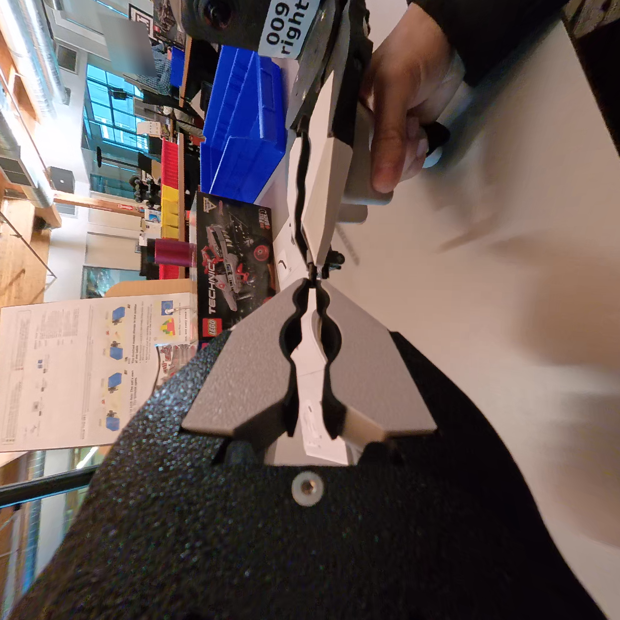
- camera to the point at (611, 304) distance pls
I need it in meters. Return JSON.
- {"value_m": 0.134}
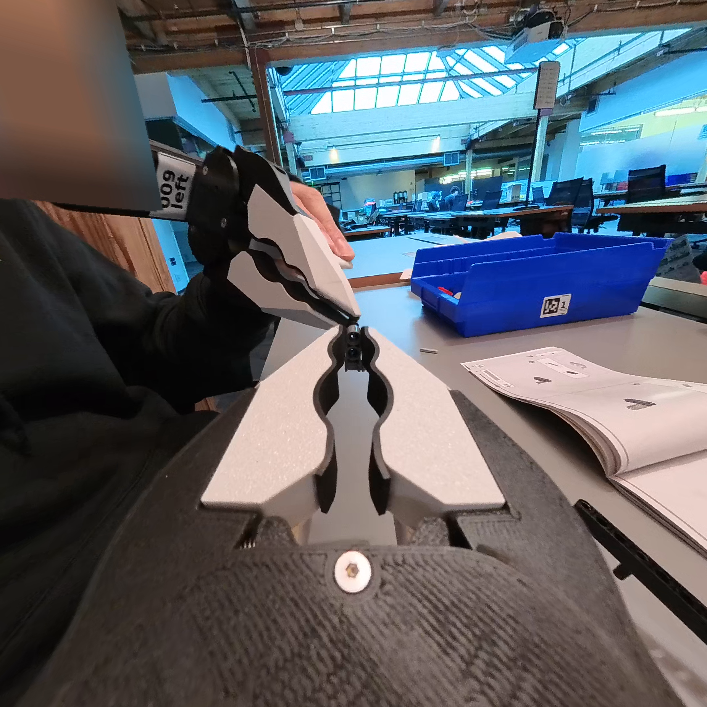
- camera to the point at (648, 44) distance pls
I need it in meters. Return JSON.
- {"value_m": 4.766}
